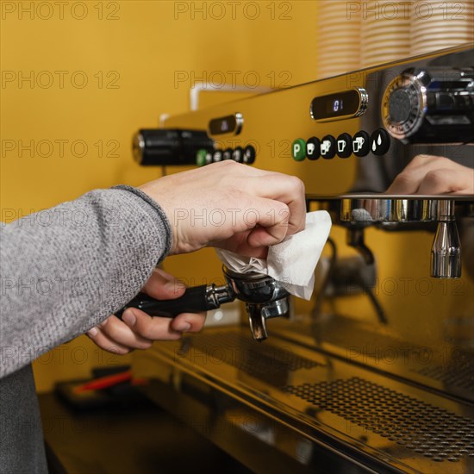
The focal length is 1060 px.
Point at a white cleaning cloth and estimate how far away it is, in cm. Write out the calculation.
Position in the image: (289, 257)
Edges: (229, 269), (328, 235)
Size in the image = √((328 - 229)² + (269 - 235)²) = 105 px
True size ≈ 9.5 cm
Distance from the camera = focal length × true size / size in the image = 1060 × 9.5 / 105 = 95.9 cm
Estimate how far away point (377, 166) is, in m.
0.970
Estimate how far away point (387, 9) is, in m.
1.143
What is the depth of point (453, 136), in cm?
88.3
